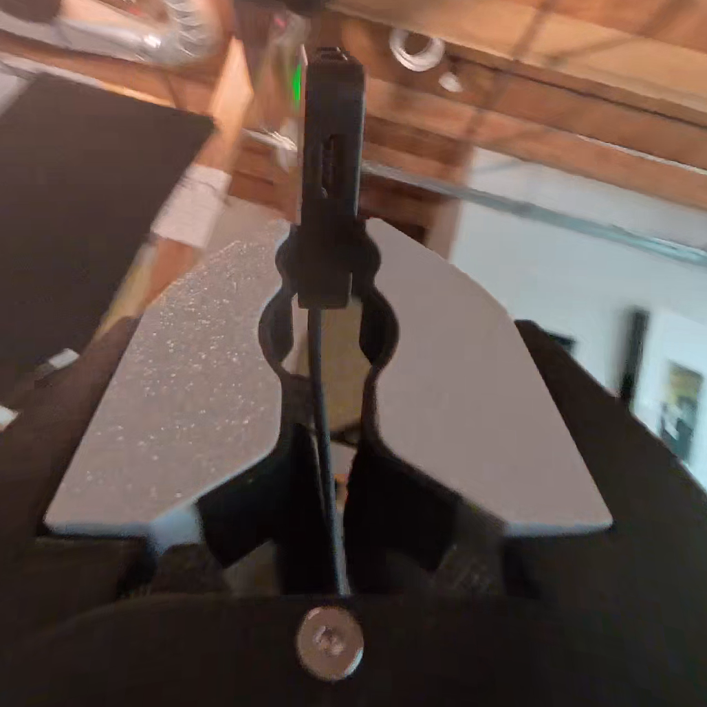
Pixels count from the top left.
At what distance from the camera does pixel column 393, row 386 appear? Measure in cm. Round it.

8 cm.

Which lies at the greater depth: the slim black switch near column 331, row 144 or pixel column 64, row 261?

Pixel column 64, row 261.

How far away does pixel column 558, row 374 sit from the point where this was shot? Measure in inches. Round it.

3 in.

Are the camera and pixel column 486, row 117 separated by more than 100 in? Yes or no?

Yes.

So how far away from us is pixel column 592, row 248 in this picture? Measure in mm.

4990 mm.

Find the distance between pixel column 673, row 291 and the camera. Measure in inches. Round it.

198 in.

